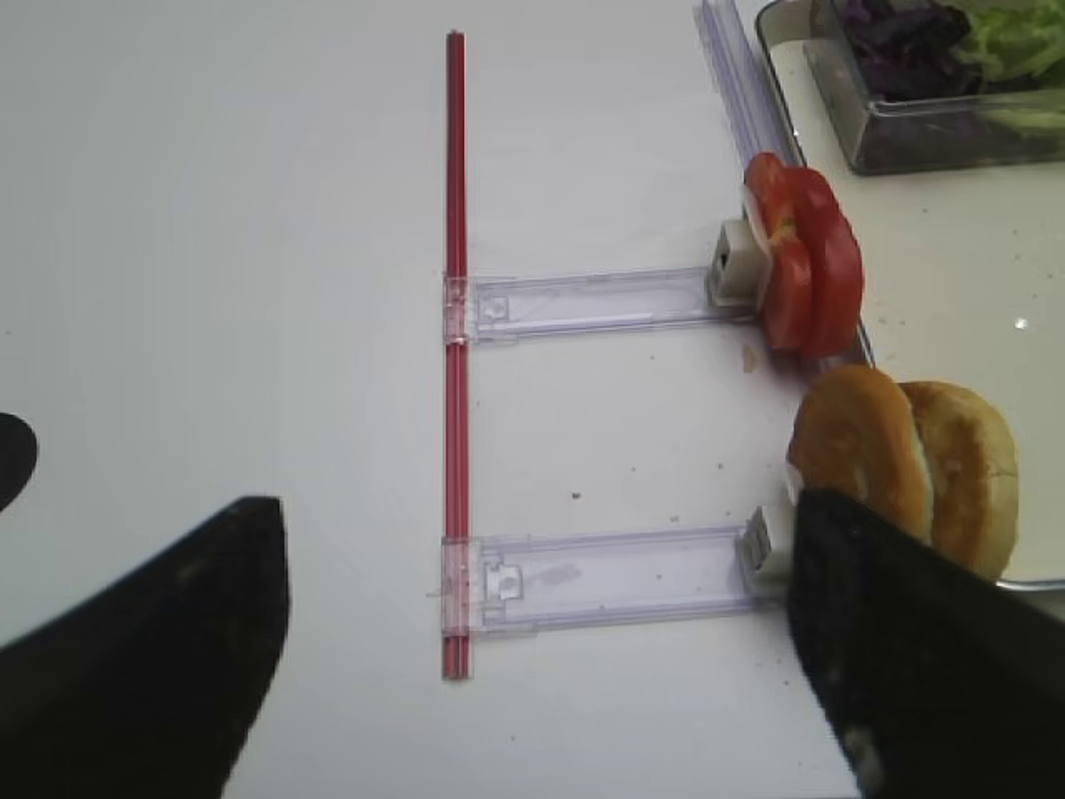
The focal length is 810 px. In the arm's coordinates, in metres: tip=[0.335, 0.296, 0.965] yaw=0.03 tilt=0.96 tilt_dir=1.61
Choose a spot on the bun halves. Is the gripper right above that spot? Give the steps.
Bun halves: pixel (907, 466)
Spot straight below the gripper: (542, 758)
Gap right in the picture ~ 0.114 m
Gap up in the picture ~ 0.067 m
Picture right, in the arm's axes = (cos(yaw), sin(yaw)) = (cos(0.03), sin(0.03)) = (1.000, 0.030)
Picture up, in the arm's axes = (-sin(yaw), cos(yaw)) = (-0.030, 1.000)
Move = gap right * picture right + gap up * picture up = 0.114 * (1.000, 0.030) + 0.067 * (-0.030, 1.000) = (0.112, 0.070) m
New position = tip + move = (0.335, 0.296) + (0.112, 0.070) = (0.447, 0.366) m
Distance to move = sqrt(0.112**2 + 0.070**2) = 0.132 m
Lined up (within 0.02 m)? 0.132 >= 0.02, so no
